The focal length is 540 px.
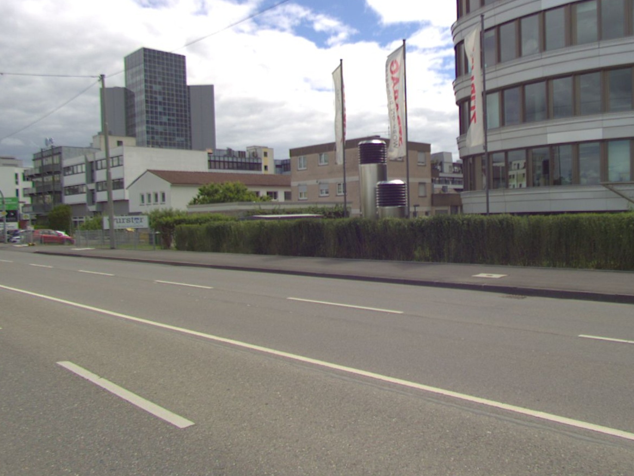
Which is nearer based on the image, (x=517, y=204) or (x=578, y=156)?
(x=578, y=156)

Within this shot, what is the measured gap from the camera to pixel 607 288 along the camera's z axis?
32.9 ft

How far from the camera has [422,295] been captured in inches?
442

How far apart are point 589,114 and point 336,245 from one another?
15392 mm

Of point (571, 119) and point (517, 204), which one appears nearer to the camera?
point (571, 119)

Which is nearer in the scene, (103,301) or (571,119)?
(103,301)

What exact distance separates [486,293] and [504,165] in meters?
21.0

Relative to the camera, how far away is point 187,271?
19.4 m

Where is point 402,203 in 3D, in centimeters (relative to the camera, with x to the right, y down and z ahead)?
(375, -142, 2331)

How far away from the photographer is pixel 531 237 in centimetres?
1442

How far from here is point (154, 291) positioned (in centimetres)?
1335

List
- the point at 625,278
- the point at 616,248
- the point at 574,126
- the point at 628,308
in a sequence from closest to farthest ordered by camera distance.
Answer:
the point at 628,308, the point at 625,278, the point at 616,248, the point at 574,126

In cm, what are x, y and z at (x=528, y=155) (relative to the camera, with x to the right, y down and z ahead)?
(1174, -445, 2914)

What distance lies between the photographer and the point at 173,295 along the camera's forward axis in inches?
486

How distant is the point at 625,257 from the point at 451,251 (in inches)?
205

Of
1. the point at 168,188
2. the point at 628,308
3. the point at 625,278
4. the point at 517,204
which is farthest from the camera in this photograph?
the point at 168,188

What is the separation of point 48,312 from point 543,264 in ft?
38.6

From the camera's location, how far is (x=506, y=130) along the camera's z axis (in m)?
29.6

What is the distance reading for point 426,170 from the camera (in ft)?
175

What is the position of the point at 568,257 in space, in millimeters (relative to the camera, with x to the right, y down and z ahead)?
(6626, 512, 13804)

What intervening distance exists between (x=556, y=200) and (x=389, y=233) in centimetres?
1423

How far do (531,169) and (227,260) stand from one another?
17569mm

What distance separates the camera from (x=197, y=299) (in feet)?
37.6
